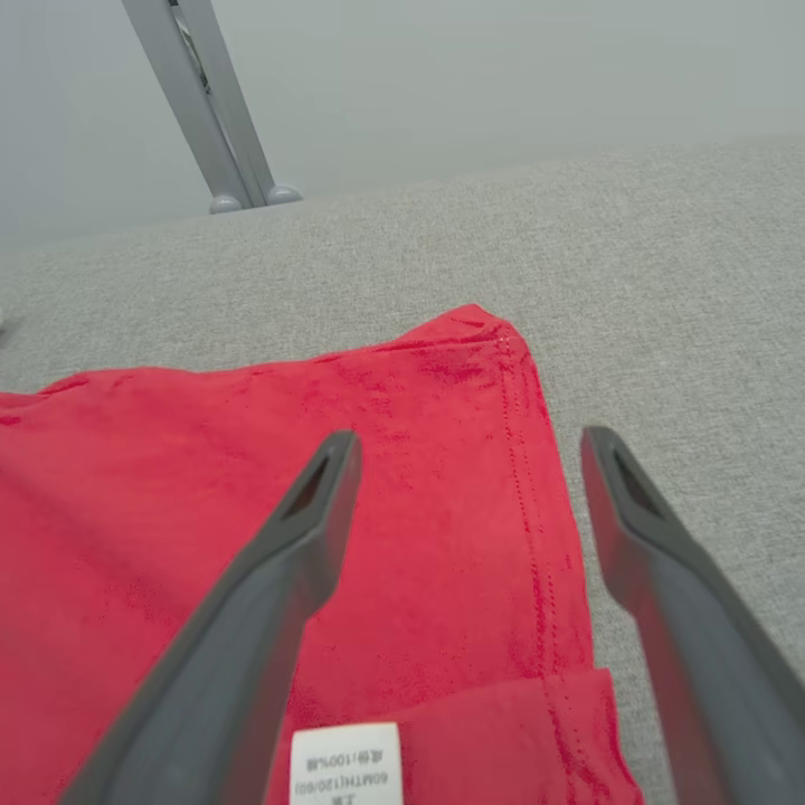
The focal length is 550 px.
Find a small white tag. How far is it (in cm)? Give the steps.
Pixel: (346, 773)
Endpoints: (291, 764), (400, 764)
Size in pixels = 400 − 291 = 109 px
Physical size ≈ 2.6 cm
Depth = focal length × physical size / size in pixels = 550 × 2.6 / 109 = 13.1 cm
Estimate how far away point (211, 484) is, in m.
0.200
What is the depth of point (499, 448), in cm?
20.5
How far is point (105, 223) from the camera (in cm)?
65.2
